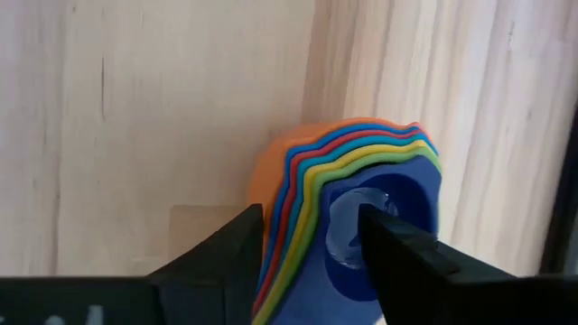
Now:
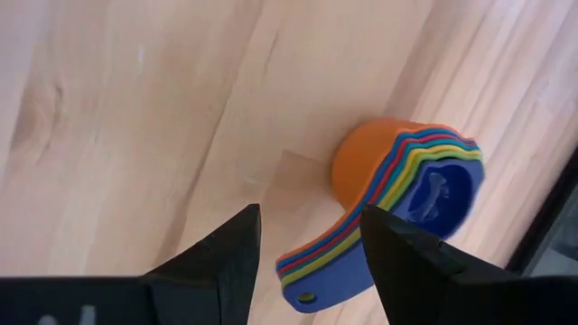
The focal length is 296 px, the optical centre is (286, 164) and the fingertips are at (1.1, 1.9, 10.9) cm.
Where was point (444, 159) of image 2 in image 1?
[363, 170]
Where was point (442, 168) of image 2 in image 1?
[363, 184]
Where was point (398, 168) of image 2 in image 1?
[296, 201]
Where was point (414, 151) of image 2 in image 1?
[310, 171]
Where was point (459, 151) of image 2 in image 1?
[388, 150]
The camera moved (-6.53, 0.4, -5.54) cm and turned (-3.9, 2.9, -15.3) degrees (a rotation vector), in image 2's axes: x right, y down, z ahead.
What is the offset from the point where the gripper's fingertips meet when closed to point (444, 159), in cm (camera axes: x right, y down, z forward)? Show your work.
Same point in image 1: (363, 170)
Lens distortion: small
Corrected for the turn = (363, 170) rotated by (3.9, -2.9, 15.3) degrees = (346, 168)
Parallax in x = 346 - 444 = -98 px
Pixels from centre = 346 - 286 = 60 px
Depth = (focal length · move right - pixels from centre · move ahead) / parallax = (296 · (-6.53) - 60 · (-5.54)) / (-98) = (-1932.88 - (-332.4)) / (-98) = -1600.48 / (-98) = 16.3 cm
Right of the camera = (x - centre x) · depth / focal length = (444 - 286) · 16.3 / 296 = 8.7 cm
Down from the camera = (y - centre y) · depth / focal length = (159 - 164) · 16.3 / 296 = -0.3 cm
From the fingertips = (right, down, depth) - fingertips = (8.7, -0.3, 16.3) - (1.1, 1.9, 10.9) = (7.6, -2.2, 5.4) cm
Between the fingers? no
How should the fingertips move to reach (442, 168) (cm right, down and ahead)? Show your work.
Same point in image 1: (363, 184)
Lens distortion: small
Corrected for the turn = (363, 184) rotated by (3.9, -2.9, 15.3) degrees = (342, 181)
Parallax in x = 342 - 442 = -100 px
Pixels from centre = 342 - 286 = 56 px
Depth = (focal length · move right - pixels from centre · move ahead) / parallax = (296 · (-6.53) - 56 · (-5.54)) / (-100) = (-1932.88 - (-310.24)) / (-100) = -1622.64 / (-100) = 16.2 cm
Right of the camera = (x - centre x) · depth / focal length = (442 - 286) · 16.2 / 296 = 8.5 cm
Down from the camera = (y - centre y) · depth / focal length = (168 - 164) · 16.2 / 296 = 0.2 cm
From the fingertips = (right, down, depth) - fingertips = (8.5, 0.2, 16.2) - (1.1, 1.9, 10.9) = (7.4, -1.7, 5.3) cm
Between the fingers? no
